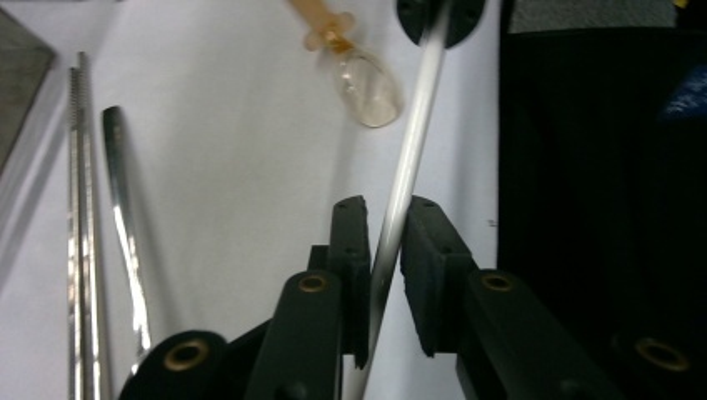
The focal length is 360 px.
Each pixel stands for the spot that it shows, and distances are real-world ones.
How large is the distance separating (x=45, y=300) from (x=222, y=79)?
5.23 inches

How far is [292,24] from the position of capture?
194 millimetres

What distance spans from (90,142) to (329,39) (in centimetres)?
13.5

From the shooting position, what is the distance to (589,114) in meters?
0.217

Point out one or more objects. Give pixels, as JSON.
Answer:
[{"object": "orange handle", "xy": [317, 15]}]

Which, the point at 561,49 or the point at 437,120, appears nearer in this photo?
the point at 437,120

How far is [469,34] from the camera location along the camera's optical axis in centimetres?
10.0

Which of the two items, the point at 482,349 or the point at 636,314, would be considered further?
the point at 636,314

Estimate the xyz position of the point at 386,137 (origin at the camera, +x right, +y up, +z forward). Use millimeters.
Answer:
(15, 29, 166)

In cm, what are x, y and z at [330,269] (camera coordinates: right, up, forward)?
(-0.5, -1.4, 7.6)

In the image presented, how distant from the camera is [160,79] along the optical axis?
0.638 feet

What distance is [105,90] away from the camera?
7.75 inches

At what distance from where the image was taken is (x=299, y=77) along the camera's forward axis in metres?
0.183

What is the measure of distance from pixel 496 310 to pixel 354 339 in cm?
3.0

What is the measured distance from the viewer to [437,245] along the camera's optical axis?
3.00 inches

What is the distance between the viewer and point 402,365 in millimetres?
136

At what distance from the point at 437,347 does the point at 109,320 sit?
0.149 m

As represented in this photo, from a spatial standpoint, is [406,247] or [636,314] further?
[636,314]
